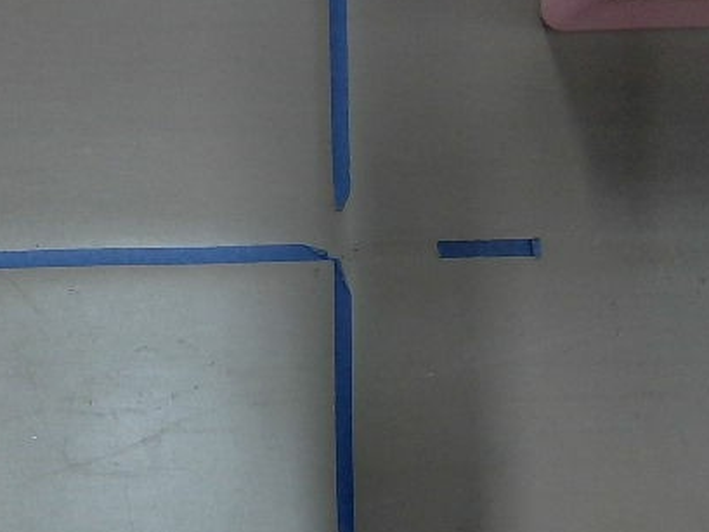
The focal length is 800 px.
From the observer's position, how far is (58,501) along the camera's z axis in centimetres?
46.7

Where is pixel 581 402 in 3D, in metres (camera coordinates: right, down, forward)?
(0.135, 0.082, 0.489)

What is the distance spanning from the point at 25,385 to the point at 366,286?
8.30 inches

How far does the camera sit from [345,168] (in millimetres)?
470

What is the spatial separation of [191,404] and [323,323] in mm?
92

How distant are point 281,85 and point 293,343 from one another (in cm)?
15.0

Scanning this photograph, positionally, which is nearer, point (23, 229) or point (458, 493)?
point (23, 229)

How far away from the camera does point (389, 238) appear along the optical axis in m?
0.47

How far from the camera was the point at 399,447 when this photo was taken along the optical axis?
1.581 ft

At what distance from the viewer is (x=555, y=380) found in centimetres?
48.7

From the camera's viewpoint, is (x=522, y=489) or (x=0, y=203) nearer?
(x=0, y=203)

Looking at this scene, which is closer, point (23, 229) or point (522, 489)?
point (23, 229)

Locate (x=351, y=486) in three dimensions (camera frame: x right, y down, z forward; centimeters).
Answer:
(-0.2, 13.3, 48.1)

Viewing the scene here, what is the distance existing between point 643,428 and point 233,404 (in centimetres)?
24.6

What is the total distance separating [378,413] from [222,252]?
13.3 centimetres

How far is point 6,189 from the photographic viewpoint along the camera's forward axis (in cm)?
45.4

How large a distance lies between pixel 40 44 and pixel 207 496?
0.924 feet

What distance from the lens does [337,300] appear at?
0.47m

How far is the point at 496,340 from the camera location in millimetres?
483

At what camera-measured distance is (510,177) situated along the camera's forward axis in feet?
1.57

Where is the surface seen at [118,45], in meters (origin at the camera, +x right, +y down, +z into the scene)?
(-0.135, -0.126, 0.455)
